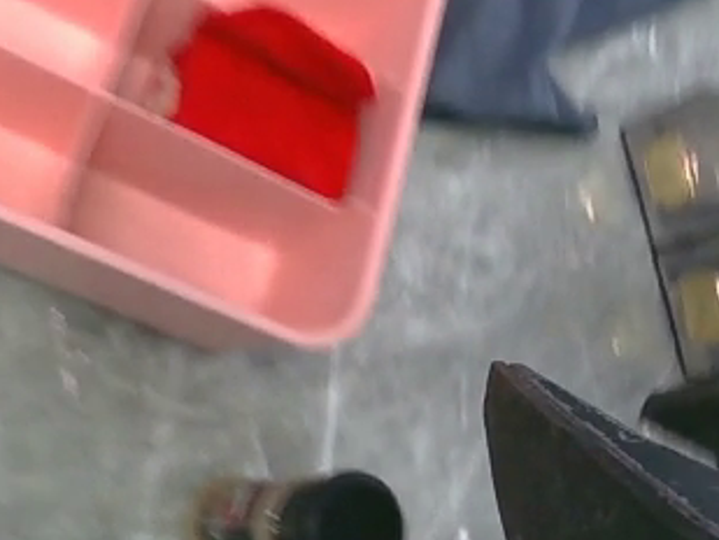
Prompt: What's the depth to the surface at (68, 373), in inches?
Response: 14.1

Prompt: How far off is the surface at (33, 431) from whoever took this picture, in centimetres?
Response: 34.6

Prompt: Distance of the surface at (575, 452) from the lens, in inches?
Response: 4.3

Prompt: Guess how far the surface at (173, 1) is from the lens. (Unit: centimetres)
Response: 35.4

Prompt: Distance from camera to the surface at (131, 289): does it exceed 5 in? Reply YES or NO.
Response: YES

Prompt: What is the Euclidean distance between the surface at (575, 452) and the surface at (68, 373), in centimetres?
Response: 28.8

